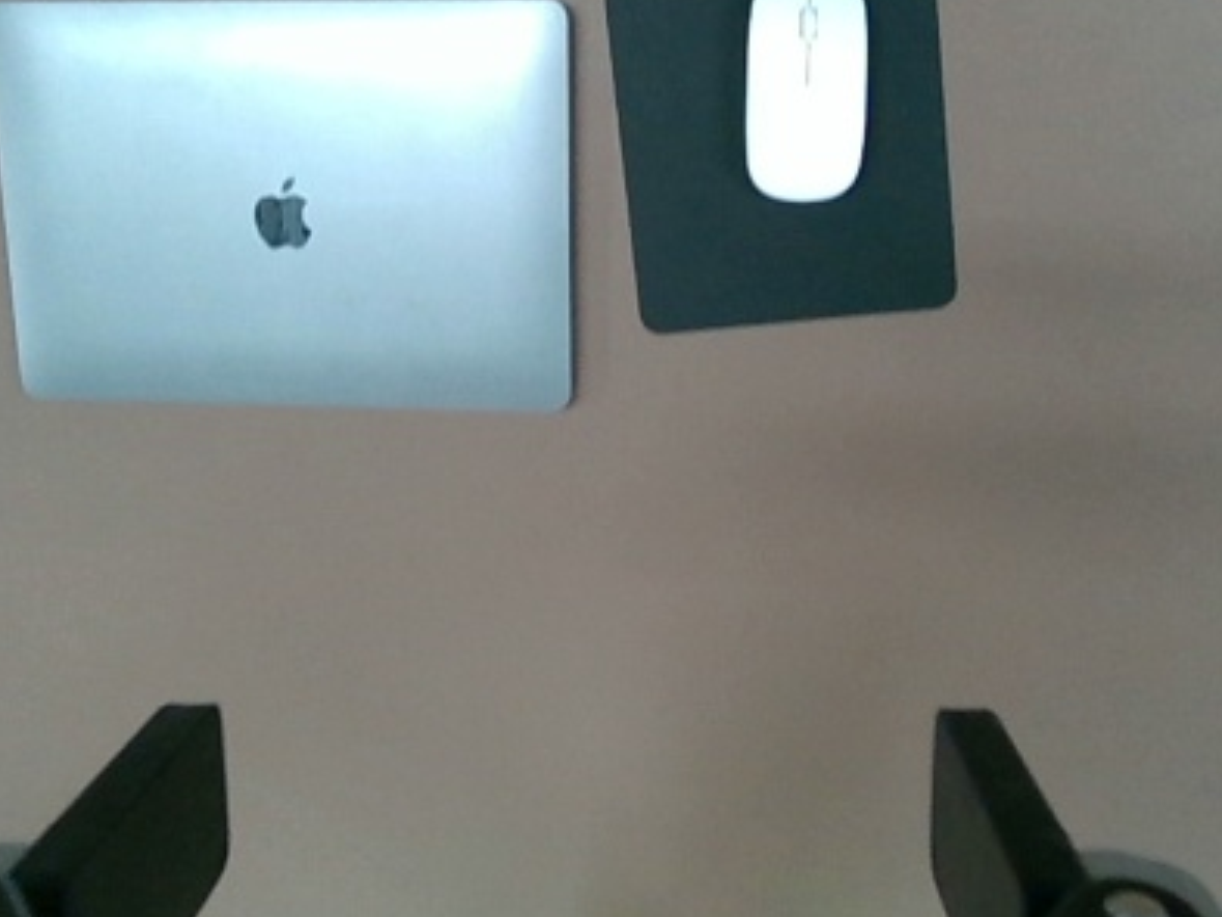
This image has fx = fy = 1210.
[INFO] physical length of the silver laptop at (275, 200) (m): 0.304
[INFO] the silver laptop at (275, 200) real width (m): 0.211
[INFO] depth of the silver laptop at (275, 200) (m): 0.630
